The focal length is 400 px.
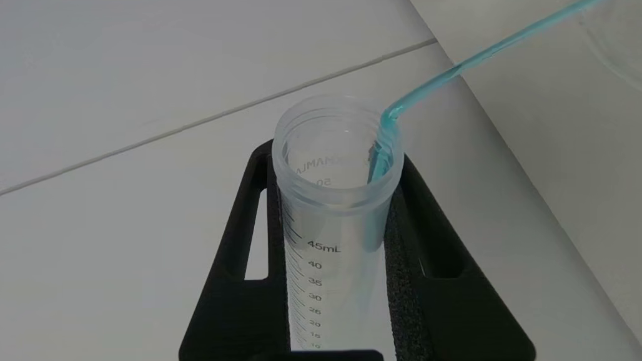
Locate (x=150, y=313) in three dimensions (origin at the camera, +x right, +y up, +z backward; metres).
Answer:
(-0.147, -0.115, -0.341)

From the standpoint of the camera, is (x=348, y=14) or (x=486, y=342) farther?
(x=348, y=14)

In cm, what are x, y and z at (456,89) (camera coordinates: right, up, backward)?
(13.2, 8.9, -39.7)

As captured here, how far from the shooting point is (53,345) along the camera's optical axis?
0.337 meters

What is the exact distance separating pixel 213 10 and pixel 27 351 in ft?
1.265

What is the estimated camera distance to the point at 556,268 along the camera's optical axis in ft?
1.082

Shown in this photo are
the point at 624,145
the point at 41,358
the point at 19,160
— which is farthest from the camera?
the point at 19,160

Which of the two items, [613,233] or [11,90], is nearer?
[613,233]

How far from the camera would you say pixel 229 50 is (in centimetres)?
43.0

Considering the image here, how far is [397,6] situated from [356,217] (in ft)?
1.287

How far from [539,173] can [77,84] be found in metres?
0.474

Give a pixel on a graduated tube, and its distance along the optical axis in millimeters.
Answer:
[333, 223], 102 millimeters

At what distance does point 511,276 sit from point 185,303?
0.882ft

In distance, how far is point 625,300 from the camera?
307mm

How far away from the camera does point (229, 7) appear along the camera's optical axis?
45.0cm

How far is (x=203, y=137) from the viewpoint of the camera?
39.6cm

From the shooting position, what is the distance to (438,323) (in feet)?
0.231

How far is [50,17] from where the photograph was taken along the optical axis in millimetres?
466
